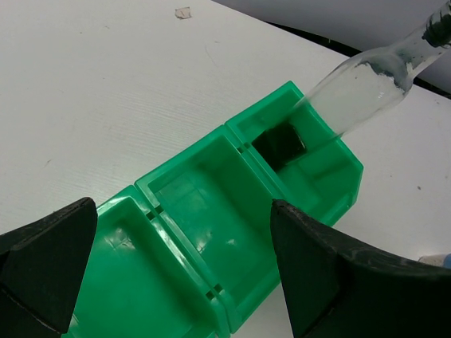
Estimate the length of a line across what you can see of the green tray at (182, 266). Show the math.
True size: about 17.7 cm
Edges: (144, 176), (255, 308)
Size in the image = sqrt((255 - 144)^2 + (308 - 176)^2) = 172 px
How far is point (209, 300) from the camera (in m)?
0.28
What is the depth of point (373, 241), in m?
0.44
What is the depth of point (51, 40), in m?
0.41
